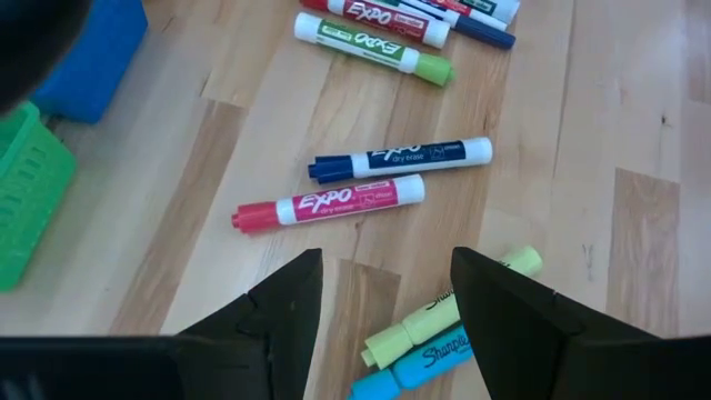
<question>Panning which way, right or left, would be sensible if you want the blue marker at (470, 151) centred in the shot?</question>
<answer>right</answer>
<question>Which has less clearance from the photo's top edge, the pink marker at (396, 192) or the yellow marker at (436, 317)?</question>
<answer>the pink marker</answer>
